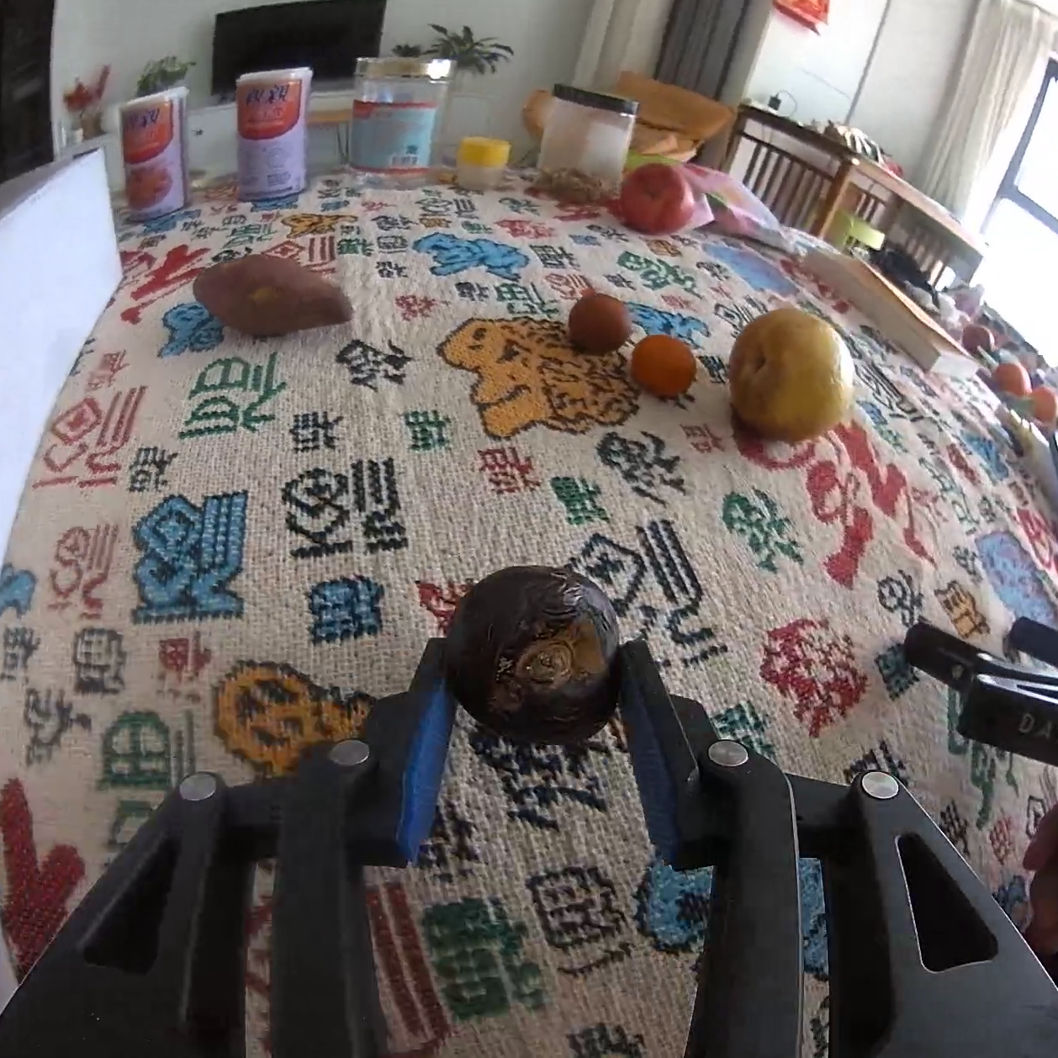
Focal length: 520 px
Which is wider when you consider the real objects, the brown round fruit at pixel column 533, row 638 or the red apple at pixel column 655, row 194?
the red apple
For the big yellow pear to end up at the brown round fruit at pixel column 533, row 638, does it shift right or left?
left
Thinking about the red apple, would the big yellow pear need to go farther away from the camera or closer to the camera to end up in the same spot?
farther
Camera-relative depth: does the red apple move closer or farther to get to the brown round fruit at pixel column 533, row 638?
closer
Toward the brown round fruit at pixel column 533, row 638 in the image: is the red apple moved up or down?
down
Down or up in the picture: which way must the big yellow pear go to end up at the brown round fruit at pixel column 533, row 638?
down
